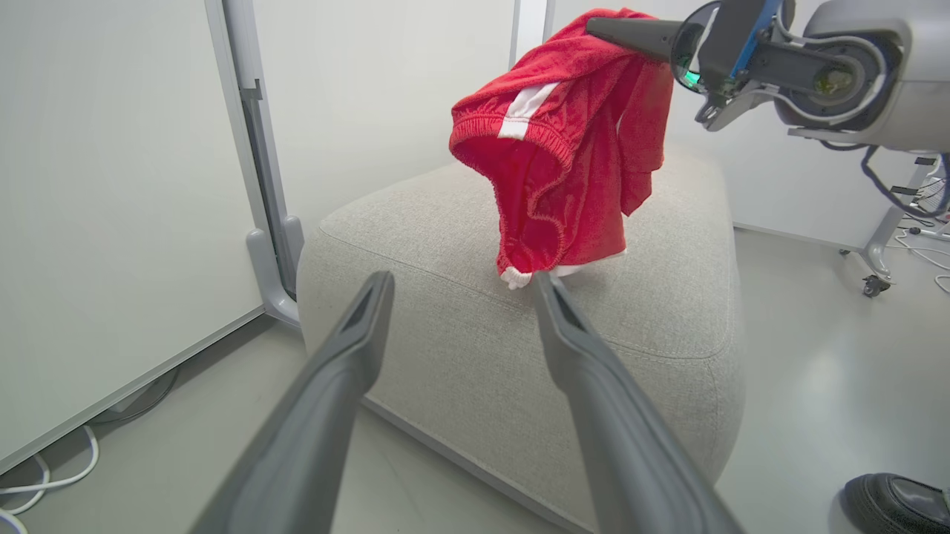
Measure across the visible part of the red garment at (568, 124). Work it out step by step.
Real size ≈ 18.6 cm
Edges: (538, 46), (619, 254)
Size in pixels = √((619 − 538)² + (254 − 46)²) = 223 px
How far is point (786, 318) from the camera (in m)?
0.901
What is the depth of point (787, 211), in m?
1.253
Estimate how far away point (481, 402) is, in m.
0.383
